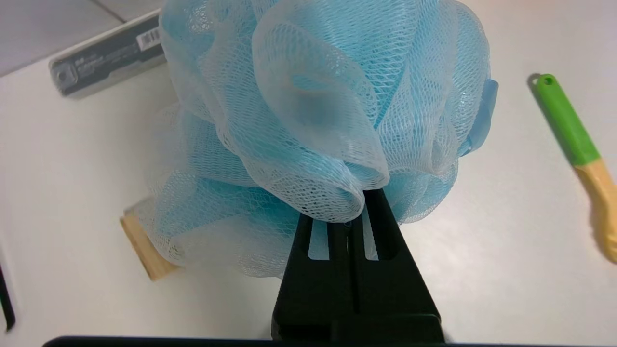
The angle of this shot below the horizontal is 86 deg.
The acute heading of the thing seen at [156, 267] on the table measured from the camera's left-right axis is 52 deg.
